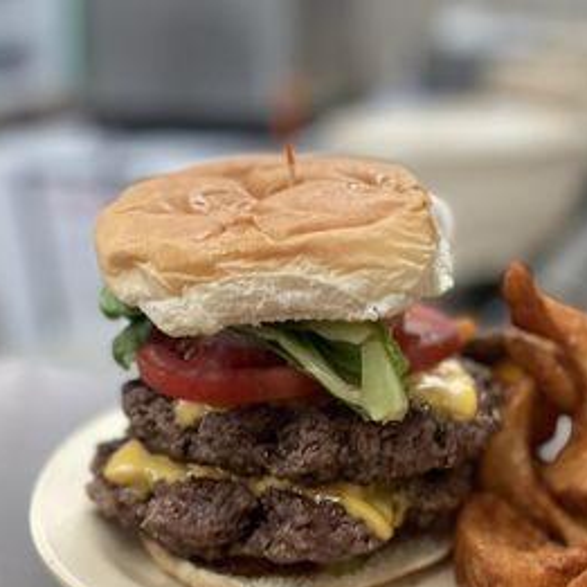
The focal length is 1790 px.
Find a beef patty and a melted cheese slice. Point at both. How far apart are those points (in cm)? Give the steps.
Beef patty: pixel (264, 518), depth ≈ 51.6 cm
Melted cheese slice: pixel (340, 493), depth ≈ 51.7 cm
Difference in the image plane ≈ 2.3 cm
Depth difference = 51.7 - 51.6 = 0.1 cm
Total distance = sqrt(difference in the image plane^2 + depth difference^2) = sqrt(2.3^2 + 0.1^2) = 2.3 cm
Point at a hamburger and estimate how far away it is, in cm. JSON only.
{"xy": [286, 376], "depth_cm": 51.4}
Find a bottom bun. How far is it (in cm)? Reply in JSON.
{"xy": [306, 583], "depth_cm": 51.5}
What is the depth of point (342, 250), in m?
0.489
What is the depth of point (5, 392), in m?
0.682
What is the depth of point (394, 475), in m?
0.516
